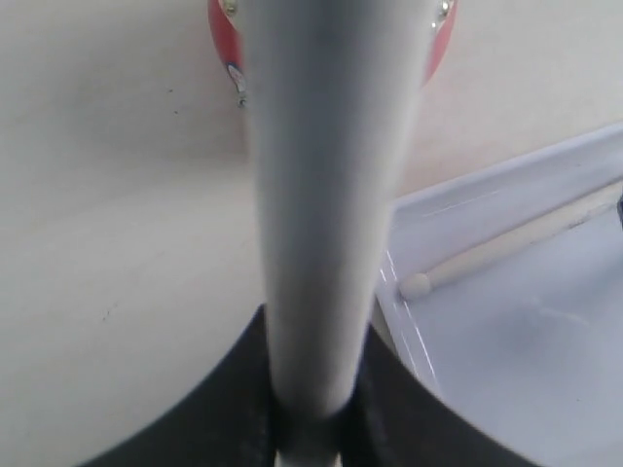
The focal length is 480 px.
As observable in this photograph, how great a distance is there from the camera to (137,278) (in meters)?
0.31

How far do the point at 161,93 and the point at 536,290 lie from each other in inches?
11.12

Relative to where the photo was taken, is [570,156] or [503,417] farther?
[570,156]

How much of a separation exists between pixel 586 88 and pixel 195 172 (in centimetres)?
27.9

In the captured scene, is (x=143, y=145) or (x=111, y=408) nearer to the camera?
(x=111, y=408)

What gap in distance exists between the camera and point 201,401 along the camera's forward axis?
7.4 cm

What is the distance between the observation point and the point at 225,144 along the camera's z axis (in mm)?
327

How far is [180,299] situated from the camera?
1.003ft

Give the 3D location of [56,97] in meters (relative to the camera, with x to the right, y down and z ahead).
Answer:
(-0.173, -0.078, 0.332)

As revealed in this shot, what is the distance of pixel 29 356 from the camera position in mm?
298

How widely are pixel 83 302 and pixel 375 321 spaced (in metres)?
0.18

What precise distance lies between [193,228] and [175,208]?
0.02m

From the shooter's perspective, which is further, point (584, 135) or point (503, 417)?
point (584, 135)

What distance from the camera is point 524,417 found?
0.29m

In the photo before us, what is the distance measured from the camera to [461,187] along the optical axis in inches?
12.51

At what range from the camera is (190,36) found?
343mm

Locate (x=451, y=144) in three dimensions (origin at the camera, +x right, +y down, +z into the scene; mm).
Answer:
(97, -46, 330)

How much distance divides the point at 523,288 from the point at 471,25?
0.19 metres

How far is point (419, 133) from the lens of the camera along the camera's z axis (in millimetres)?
331

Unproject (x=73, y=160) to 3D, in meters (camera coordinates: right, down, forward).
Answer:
(-0.158, -0.034, 0.323)

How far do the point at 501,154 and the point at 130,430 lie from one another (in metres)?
0.30
